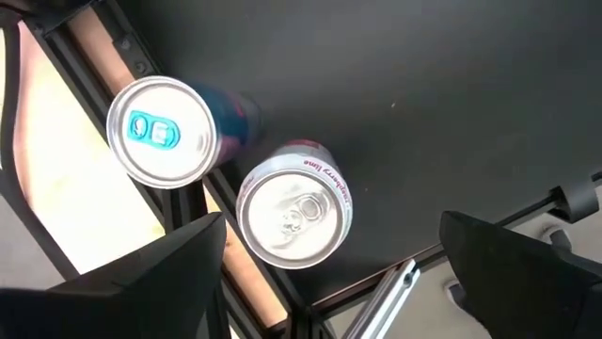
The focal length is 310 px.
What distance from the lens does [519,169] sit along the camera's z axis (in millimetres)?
266

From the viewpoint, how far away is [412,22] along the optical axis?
0.25 metres

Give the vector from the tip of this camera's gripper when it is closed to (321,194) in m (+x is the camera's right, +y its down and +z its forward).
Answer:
(-0.001, -0.008, 0.041)

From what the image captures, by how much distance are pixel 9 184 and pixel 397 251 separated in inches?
14.74

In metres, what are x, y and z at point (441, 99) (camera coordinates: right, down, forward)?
(0.118, -0.063, 0.259)

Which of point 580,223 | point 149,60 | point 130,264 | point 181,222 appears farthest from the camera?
point 580,223

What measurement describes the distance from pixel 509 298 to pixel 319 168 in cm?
9.7

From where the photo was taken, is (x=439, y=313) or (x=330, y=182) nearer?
(x=330, y=182)

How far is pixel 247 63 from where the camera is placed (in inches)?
10.33

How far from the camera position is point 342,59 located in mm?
257

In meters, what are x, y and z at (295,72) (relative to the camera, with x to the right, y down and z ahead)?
(-0.007, -0.086, 0.261)

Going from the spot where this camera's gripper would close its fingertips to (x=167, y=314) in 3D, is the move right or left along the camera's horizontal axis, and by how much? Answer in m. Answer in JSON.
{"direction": "left", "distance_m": 0.042}

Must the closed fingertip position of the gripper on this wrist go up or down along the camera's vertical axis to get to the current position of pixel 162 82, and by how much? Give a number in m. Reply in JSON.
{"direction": "up", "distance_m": 0.059}

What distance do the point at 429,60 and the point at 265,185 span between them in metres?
0.19

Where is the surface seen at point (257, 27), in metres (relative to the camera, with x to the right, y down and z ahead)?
(-0.039, -0.122, 0.256)

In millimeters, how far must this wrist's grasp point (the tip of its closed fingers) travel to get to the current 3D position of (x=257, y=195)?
54

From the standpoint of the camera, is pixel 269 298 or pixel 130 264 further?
pixel 269 298

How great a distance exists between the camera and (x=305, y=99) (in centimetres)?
26.5

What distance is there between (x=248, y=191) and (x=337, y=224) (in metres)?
0.05

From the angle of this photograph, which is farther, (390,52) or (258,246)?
(390,52)

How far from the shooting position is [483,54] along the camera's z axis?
0.819 feet

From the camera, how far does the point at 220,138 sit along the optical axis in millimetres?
144

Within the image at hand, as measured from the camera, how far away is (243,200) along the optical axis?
15.4 cm

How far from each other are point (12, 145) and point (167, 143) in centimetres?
25.5

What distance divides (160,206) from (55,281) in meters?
0.16

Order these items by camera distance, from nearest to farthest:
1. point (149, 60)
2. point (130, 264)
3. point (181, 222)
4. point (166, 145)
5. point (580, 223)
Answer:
point (130, 264)
point (166, 145)
point (181, 222)
point (149, 60)
point (580, 223)

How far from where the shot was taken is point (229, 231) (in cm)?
27.5
